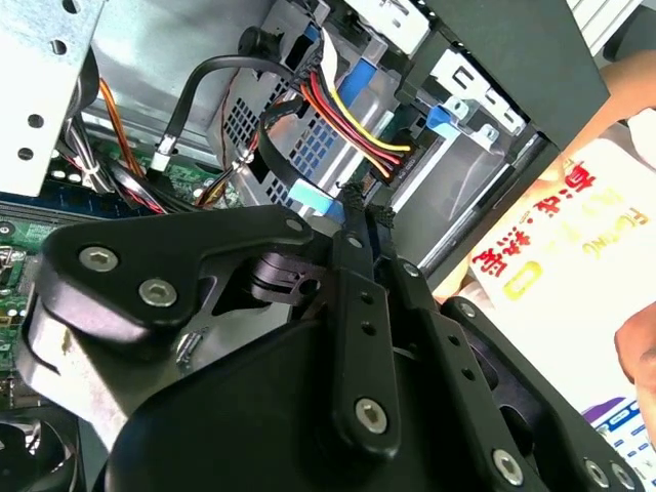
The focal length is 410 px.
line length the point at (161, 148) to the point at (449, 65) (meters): 0.160
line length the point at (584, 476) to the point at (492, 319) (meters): 0.687
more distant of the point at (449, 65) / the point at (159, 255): point at (449, 65)
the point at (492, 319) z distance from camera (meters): 0.710
